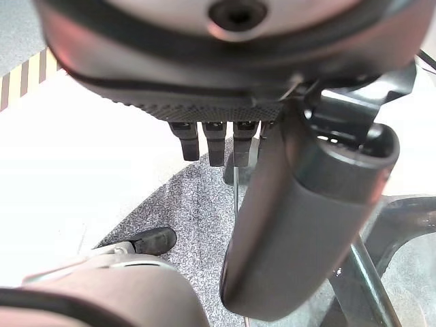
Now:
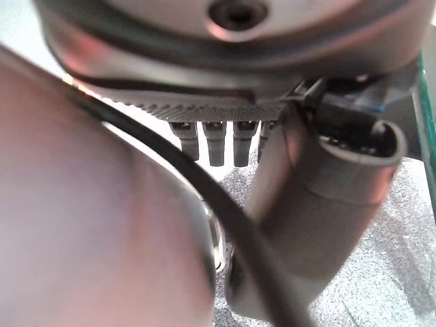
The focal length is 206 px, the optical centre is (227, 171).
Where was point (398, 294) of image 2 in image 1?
hidden
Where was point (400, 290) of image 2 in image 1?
hidden
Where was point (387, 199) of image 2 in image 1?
hidden
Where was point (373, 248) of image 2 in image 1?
hidden
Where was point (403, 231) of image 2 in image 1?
hidden
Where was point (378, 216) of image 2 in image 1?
hidden
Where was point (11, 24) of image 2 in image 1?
out of view
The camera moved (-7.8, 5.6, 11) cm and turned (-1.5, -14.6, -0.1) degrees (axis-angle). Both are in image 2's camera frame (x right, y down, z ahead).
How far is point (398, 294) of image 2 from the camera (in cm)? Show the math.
Match in image 1: hidden, so can't triangulate
Depth by eye ~ 47.5 cm
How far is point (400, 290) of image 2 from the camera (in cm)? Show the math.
Match in image 1: hidden, so can't triangulate
Depth by eye ~ 47.7 cm
